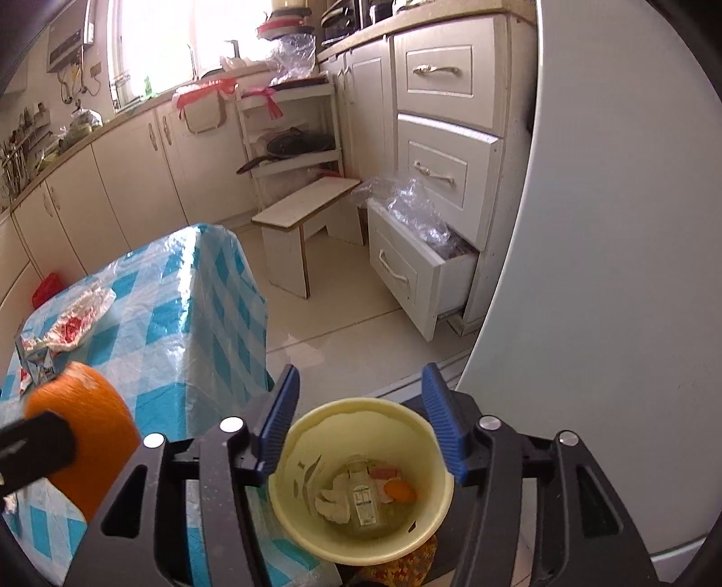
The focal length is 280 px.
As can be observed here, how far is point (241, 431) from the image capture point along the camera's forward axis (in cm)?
7.2

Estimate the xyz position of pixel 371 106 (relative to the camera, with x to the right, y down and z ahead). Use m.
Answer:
(0.031, -0.564, 0.655)

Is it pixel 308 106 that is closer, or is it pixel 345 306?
pixel 345 306

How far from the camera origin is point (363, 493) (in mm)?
398

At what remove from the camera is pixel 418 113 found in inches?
19.41

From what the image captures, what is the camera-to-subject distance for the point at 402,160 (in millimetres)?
626

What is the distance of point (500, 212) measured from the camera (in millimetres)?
435

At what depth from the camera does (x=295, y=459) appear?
33.6 centimetres

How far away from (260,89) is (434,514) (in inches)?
46.07

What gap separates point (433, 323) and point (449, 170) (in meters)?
0.322

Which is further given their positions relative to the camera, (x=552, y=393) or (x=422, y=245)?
(x=422, y=245)

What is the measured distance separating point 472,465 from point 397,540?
1.182 ft

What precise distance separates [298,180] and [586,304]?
106.2 centimetres

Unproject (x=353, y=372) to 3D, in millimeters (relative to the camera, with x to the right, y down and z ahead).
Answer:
(-19, 171, 675)

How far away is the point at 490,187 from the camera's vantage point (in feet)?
1.336

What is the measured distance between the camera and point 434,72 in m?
0.379

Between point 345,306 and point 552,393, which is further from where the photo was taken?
point 345,306
